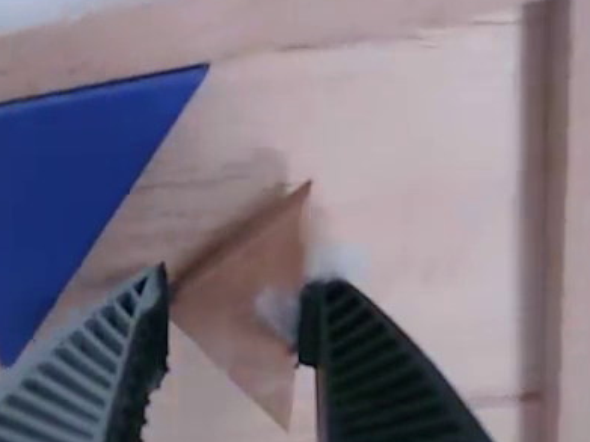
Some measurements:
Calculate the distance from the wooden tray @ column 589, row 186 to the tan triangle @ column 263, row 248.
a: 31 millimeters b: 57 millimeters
b
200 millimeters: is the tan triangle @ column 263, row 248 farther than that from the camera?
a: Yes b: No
b
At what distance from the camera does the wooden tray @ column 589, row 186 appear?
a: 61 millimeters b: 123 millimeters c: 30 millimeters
b
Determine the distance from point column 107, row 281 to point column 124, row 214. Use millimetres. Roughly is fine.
14 millimeters
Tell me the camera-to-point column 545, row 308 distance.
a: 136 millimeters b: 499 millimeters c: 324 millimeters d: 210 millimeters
a
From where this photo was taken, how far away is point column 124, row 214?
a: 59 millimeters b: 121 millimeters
b
